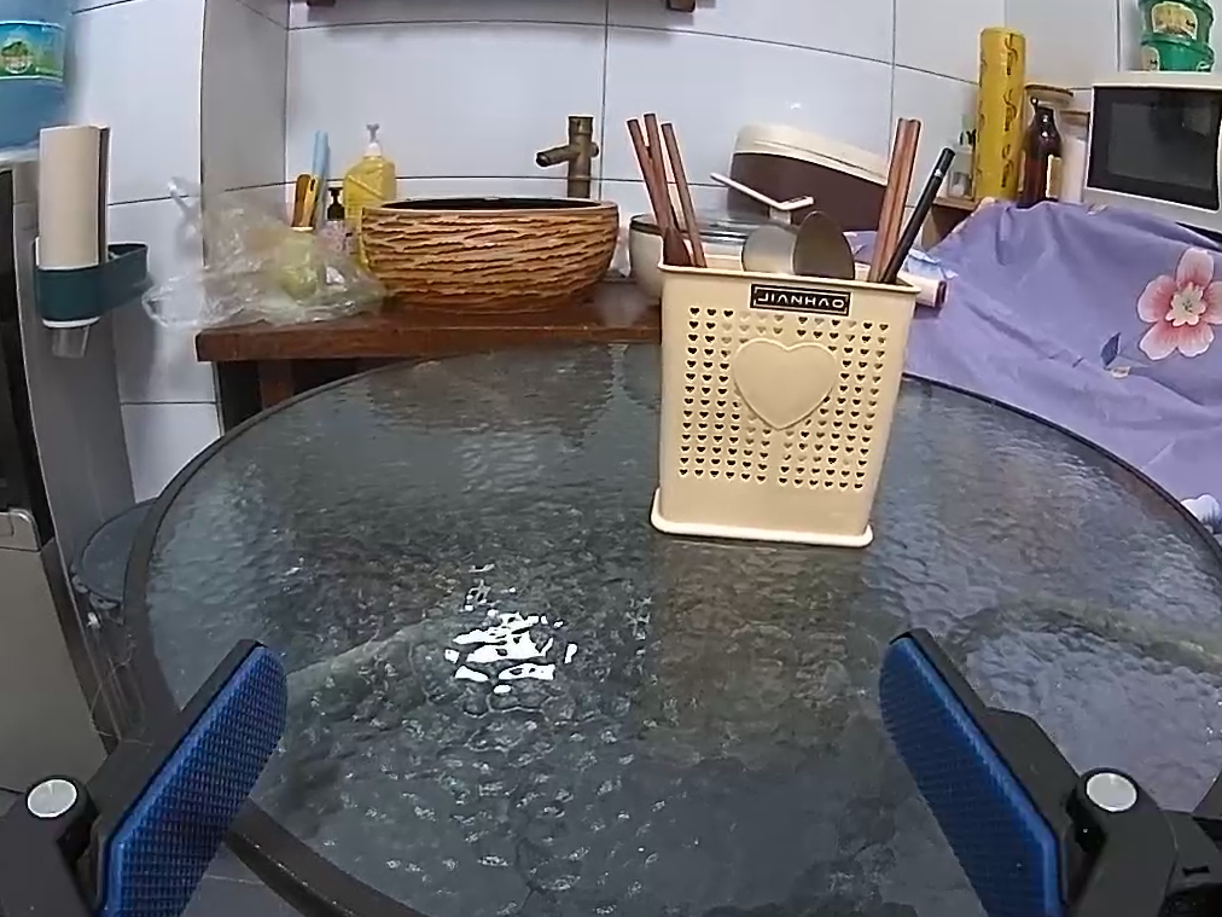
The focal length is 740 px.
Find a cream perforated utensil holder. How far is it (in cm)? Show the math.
Position in the image: (778, 413)
Edge pixels: (662, 399), (893, 414)
Span in pixels = sqrt((893 - 662)**2 + (414 - 399)**2) = 231 px
True span ~ 13.1 cm
Distance = focal length * true span / span in pixels = 740 * 13.1 / 231 = 42.0 cm
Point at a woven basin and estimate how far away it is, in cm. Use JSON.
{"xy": [492, 250], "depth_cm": 93.1}
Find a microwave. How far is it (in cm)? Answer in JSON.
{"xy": [1192, 160], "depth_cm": 77.1}
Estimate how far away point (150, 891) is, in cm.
6.3
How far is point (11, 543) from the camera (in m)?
0.72
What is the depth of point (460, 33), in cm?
120.6
